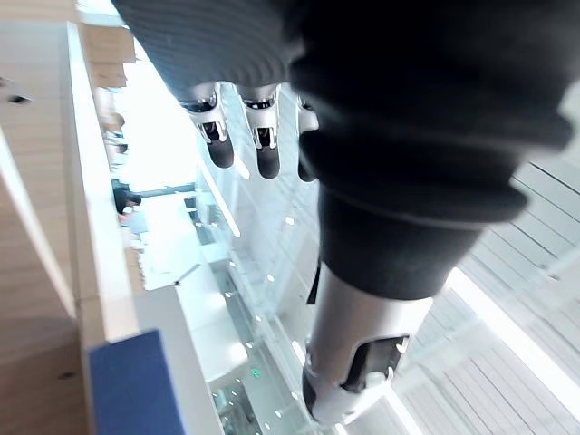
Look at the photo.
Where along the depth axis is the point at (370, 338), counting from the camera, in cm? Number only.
6.8
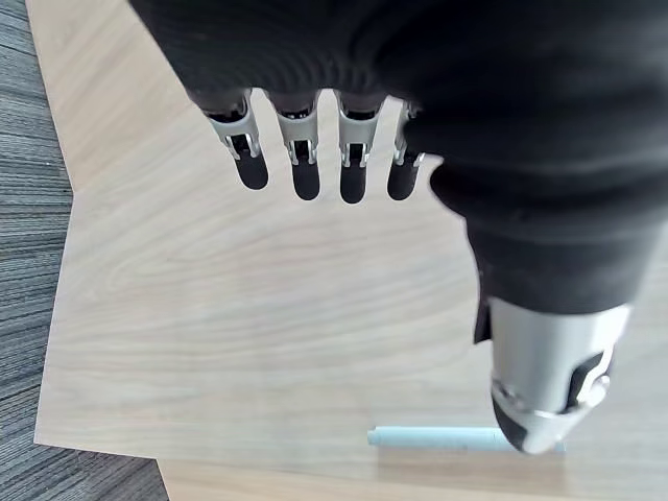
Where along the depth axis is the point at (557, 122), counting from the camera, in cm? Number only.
6.2
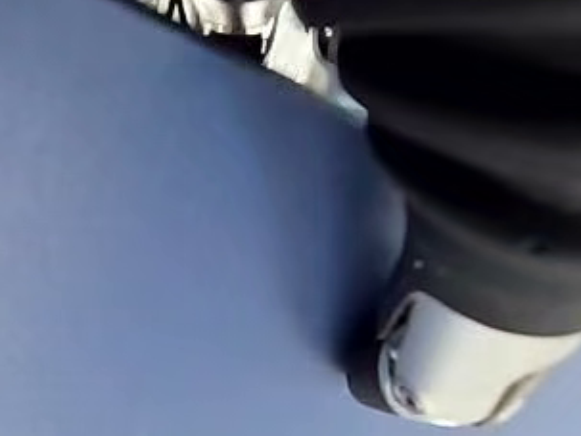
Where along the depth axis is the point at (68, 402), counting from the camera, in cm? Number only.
7.6
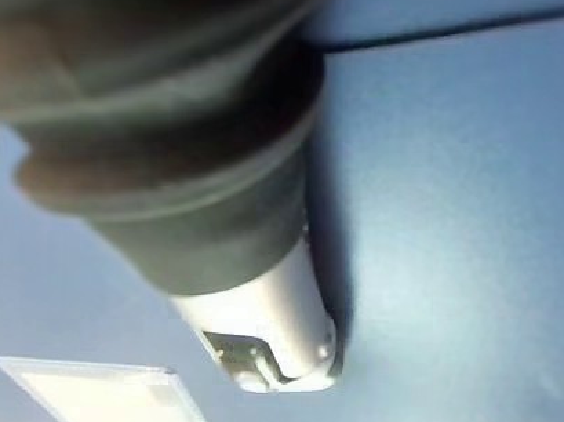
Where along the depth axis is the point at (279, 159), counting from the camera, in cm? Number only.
5.3
